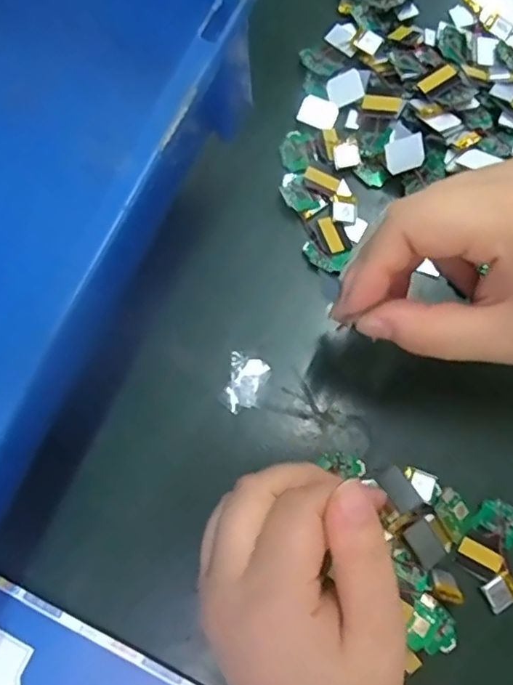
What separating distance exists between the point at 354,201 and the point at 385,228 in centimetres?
13.5

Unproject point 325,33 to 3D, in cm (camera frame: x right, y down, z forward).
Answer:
(4.3, -19.3, 36.8)

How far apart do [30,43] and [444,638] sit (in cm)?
34.9

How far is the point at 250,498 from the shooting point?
22.7 centimetres

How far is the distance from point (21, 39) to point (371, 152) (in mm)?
191

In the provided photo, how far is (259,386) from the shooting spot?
316 millimetres

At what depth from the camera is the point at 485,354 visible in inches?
8.70

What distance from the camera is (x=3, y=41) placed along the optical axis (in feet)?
0.95

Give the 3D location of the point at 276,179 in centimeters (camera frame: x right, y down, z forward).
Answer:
(1.2, -9.7, 34.9)

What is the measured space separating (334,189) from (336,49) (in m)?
0.10

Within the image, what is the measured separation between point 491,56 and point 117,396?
29.4cm

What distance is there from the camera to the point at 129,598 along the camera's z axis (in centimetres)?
29.0

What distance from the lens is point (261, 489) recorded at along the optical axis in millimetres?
230

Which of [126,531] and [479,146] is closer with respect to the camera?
[126,531]

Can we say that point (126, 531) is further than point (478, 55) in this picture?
No

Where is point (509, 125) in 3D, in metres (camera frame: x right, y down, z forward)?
(0.143, -0.123, 0.332)

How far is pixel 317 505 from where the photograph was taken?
21.3 centimetres

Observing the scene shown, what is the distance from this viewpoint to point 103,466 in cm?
30.3

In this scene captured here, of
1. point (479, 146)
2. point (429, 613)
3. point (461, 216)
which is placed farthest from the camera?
point (479, 146)

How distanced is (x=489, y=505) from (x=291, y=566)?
0.456 feet

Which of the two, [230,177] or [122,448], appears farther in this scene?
[230,177]

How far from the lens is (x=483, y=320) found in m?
0.21

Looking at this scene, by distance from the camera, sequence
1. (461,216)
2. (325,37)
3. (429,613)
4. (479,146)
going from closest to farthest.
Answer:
(461,216) < (429,613) < (479,146) < (325,37)
